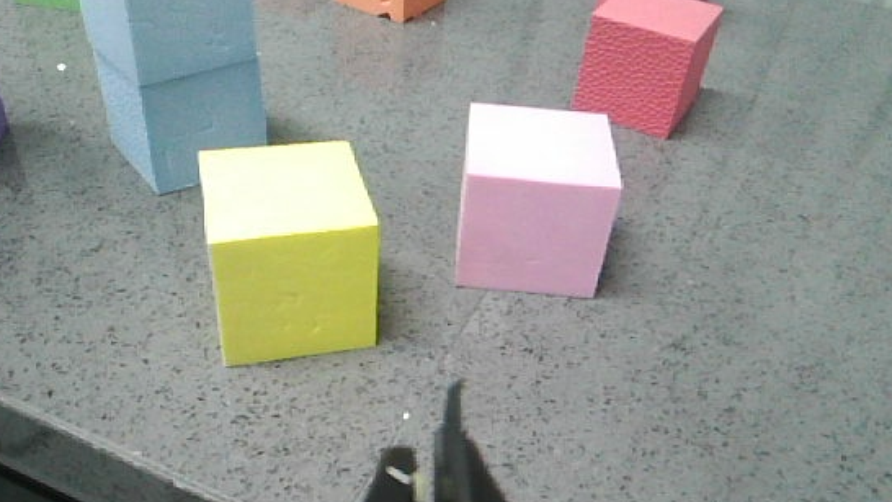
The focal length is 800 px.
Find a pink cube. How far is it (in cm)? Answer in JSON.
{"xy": [543, 180], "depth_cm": 32.1}
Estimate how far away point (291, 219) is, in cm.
28.6
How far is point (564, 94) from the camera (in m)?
0.51
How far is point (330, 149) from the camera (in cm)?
32.4
